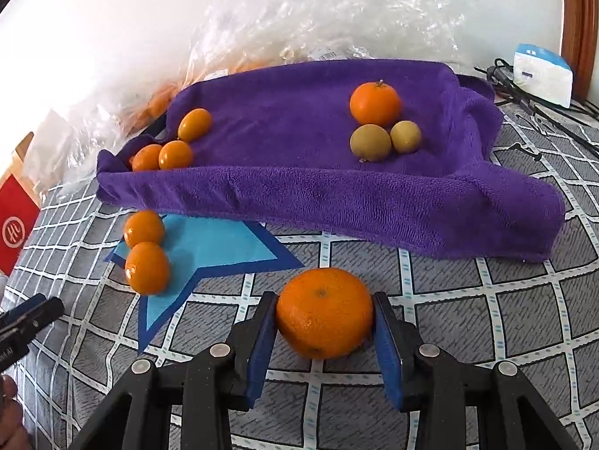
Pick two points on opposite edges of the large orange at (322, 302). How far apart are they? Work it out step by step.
Actual size ≈ 3.9 cm
Edges: (316, 268), (333, 359)
Size in pixels = √((333 − 316)² + (359 − 268)²) = 93 px
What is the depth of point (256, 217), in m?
0.167
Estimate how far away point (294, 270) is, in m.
0.145
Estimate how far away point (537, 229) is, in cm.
10.8
